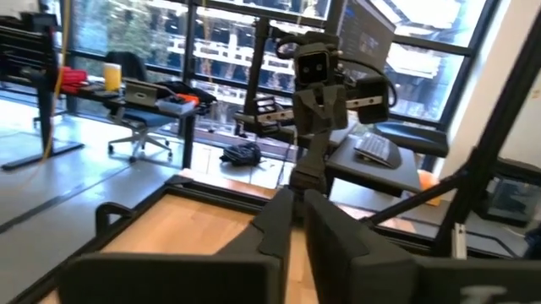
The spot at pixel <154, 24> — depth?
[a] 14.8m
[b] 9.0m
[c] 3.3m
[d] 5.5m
c
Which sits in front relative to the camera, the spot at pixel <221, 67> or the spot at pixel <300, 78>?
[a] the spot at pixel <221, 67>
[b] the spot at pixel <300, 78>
b
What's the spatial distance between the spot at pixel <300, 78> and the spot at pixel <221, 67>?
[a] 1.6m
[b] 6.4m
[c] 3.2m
c
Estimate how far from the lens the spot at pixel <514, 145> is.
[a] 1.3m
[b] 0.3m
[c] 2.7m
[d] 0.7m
c
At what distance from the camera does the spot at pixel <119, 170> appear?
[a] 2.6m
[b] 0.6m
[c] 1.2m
a
